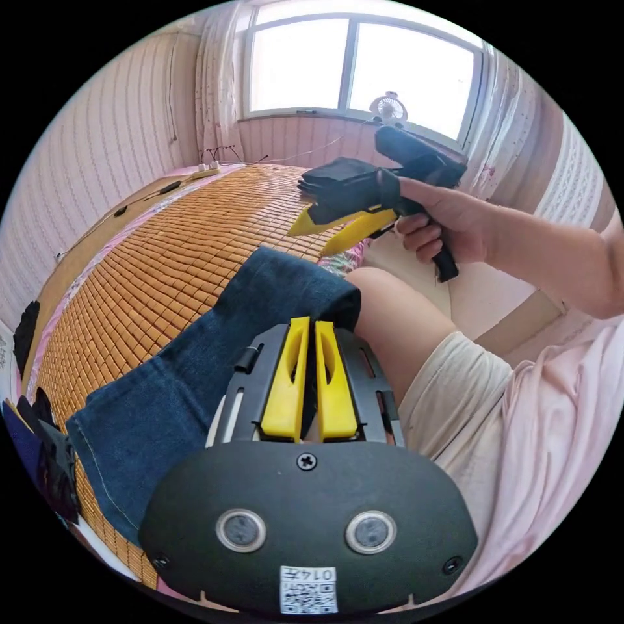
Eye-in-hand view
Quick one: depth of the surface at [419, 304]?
27.9 centimetres

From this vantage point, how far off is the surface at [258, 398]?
7.0 centimetres

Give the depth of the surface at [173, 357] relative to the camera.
26.4 centimetres

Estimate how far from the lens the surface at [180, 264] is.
42.0 centimetres

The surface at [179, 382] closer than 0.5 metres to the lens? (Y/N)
Y

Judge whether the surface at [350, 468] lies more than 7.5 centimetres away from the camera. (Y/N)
N

